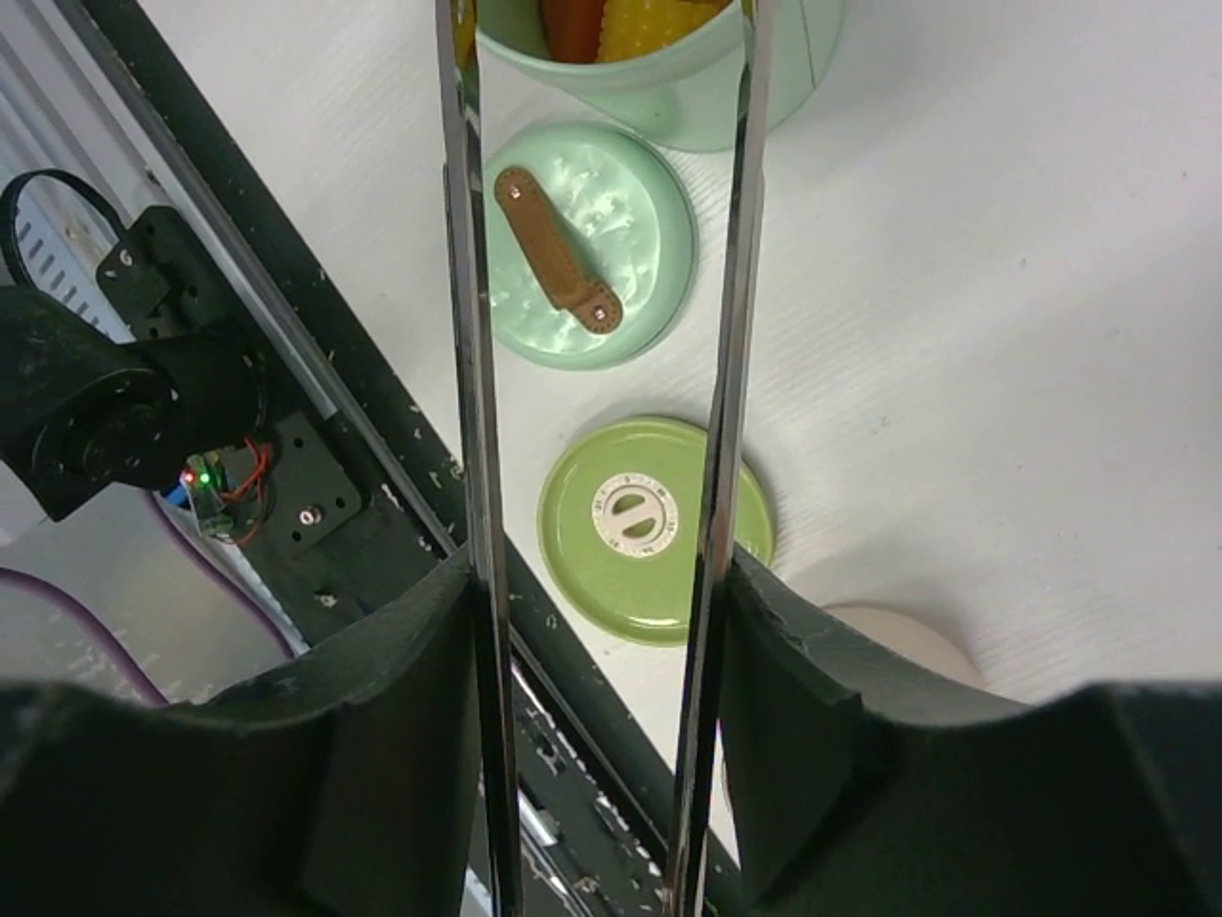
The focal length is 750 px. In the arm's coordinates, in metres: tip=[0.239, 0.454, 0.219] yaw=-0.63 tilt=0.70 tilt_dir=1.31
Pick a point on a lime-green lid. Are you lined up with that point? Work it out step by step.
Lime-green lid: pixel (621, 495)
Where the gripper would land, going straight down: (737, 393)
Gap right in the picture ≈ -0.051 m
Gap up in the picture ≈ -0.050 m
Picture right, in the arm's axes = (cos(yaw), sin(yaw)) = (cos(-0.63), sin(-0.63)) = (0.808, -0.589)
Picture up, in the arm's axes = (-sin(yaw), cos(yaw)) = (0.589, 0.808)
Move = gap right × picture right + gap up × picture up = -0.051 × (0.808, -0.589) + (-0.050) × (0.589, 0.808) = (-0.071, -0.010) m
Target = tip + move = (0.239, 0.454) + (-0.071, -0.010) = (0.168, 0.444) m
Distance to move = √((-0.071)² + (-0.010)²) = 0.072 m
Lined up (within 0.02 m)? 0.072 ≥ 0.02, so no
